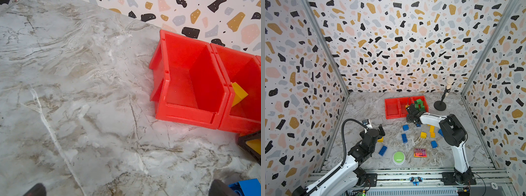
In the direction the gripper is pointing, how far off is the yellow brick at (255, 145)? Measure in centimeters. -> Looks like 18.0 cm.
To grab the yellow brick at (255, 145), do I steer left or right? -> The answer is right.
